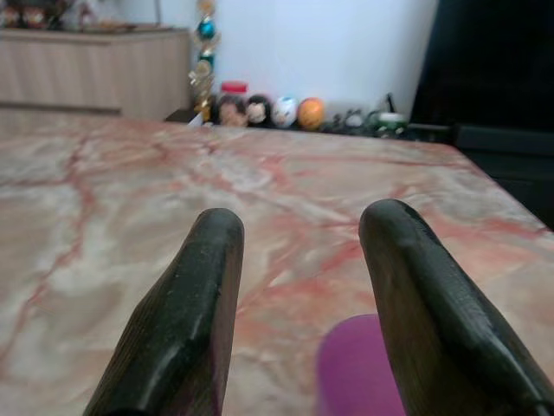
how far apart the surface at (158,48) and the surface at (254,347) 1.021 m.
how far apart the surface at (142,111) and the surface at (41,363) 0.851 m.
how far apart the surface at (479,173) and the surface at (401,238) 0.635 m.
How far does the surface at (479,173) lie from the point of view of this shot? 0.626 m.
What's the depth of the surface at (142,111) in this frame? 0.976 m.
